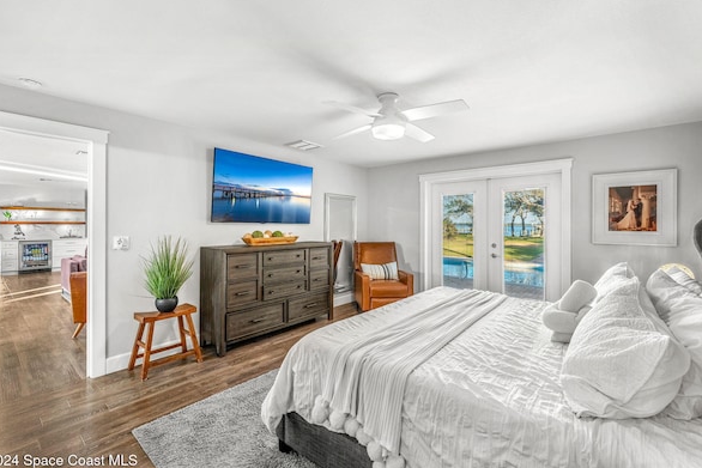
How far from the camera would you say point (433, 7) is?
1447 millimetres

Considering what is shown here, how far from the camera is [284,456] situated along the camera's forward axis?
1.85 meters

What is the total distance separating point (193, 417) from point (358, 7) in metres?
2.68

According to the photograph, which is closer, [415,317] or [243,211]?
[415,317]

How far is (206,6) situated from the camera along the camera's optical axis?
1484 millimetres

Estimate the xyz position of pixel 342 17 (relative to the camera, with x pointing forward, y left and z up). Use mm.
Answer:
(1528, 42, 1066)

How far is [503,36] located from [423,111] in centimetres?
67

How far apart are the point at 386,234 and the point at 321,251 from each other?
1.48m

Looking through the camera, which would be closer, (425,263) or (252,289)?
(252,289)

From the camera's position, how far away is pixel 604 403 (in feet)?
3.57

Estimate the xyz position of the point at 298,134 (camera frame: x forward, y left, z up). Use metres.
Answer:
(3.58, 0.59, 1.13)

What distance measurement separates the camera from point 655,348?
1.05m

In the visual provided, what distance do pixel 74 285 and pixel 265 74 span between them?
3478 millimetres

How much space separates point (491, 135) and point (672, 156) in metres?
1.74

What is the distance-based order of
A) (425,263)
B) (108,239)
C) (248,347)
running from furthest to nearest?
(425,263) > (248,347) > (108,239)

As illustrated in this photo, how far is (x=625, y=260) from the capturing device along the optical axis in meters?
3.34

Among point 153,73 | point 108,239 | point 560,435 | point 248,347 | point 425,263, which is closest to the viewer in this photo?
point 560,435

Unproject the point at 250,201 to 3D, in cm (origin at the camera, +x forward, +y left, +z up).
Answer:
(388, 122, 40)

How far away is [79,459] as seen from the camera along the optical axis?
1.86m

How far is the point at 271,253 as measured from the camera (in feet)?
12.0

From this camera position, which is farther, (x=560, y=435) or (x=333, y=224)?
(x=333, y=224)

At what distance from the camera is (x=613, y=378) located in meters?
1.09

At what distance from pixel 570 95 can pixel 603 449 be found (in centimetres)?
241
